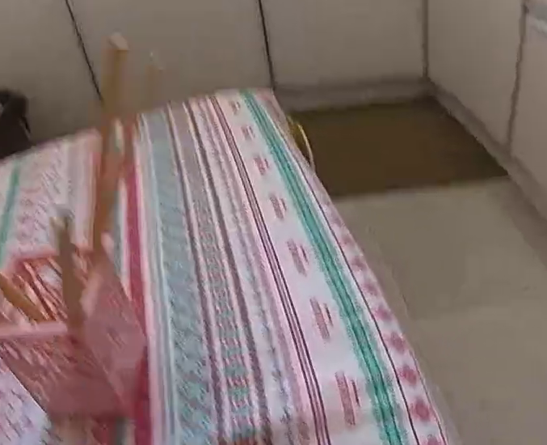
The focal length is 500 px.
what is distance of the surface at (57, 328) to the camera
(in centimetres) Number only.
25.0
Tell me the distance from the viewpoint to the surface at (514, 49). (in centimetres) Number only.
83.2
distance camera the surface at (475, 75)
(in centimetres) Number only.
100.4
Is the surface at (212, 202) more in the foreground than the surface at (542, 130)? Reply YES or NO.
YES
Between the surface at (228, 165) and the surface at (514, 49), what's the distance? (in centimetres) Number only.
65.2
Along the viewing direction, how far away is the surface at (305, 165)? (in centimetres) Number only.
53.4
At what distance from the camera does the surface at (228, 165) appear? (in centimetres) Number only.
53.6
